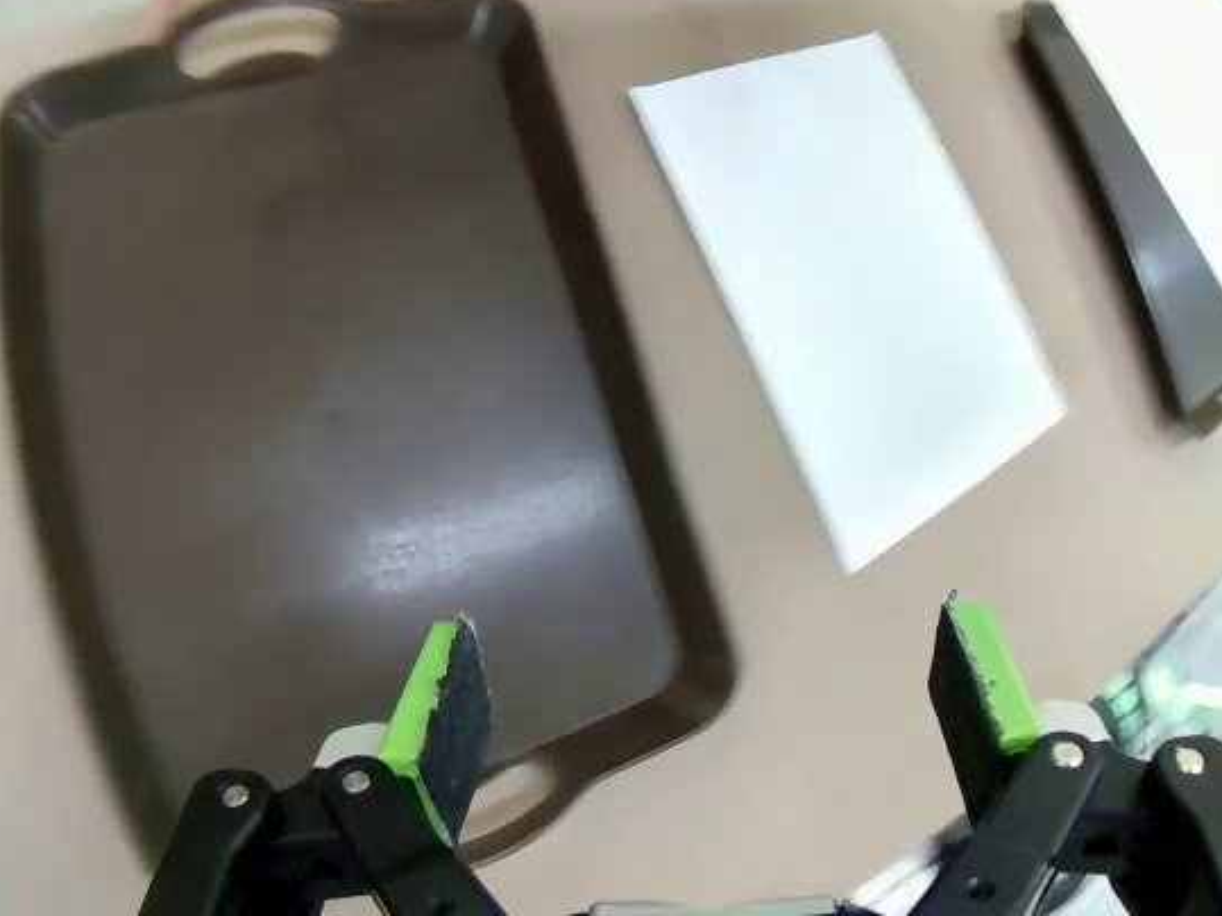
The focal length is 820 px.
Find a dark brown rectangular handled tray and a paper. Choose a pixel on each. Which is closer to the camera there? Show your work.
Dark brown rectangular handled tray: at (332, 395), depth ≈ 34.2 cm
Paper: at (901, 366), depth ≈ 49.0 cm
Comparison: 34.2 < 49.0
Closer: dark brown rectangular handled tray
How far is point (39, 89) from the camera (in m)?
0.283
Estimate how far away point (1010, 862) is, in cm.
7.4
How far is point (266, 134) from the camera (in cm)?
34.8
